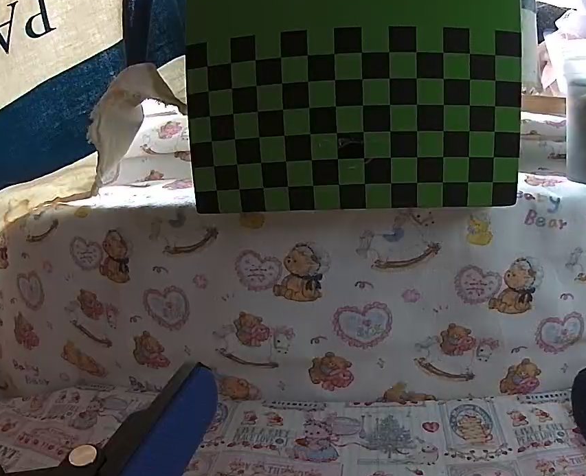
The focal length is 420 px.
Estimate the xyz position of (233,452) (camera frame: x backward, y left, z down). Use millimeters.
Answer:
(-231, 41, 128)

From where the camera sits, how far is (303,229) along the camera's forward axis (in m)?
0.243

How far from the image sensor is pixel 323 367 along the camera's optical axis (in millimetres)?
270

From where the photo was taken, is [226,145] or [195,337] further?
[195,337]

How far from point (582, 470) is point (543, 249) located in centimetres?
13.8

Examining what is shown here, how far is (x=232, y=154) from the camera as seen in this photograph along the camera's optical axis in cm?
21.7

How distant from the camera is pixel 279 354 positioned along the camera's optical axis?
0.272m

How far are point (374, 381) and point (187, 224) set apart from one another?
6.23 inches

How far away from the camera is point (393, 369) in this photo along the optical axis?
0.865 feet

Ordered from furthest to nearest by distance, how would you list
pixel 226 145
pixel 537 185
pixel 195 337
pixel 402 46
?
pixel 195 337
pixel 537 185
pixel 226 145
pixel 402 46

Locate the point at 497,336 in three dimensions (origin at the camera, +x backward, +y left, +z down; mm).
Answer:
(-241, -128, 64)

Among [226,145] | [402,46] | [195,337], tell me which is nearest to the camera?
[402,46]

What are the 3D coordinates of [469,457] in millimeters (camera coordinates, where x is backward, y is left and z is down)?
(-205, -96, 128)

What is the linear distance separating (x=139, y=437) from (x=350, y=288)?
18.7 centimetres

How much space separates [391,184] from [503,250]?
3.26 inches

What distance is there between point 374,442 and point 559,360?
14.0cm

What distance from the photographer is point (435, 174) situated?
0.660 ft

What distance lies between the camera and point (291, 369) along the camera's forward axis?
0.274m

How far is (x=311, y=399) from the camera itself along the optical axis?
279 millimetres

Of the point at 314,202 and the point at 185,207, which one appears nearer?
the point at 314,202

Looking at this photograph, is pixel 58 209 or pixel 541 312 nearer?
pixel 541 312

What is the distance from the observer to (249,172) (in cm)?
21.8

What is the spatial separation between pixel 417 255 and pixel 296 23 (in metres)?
0.145
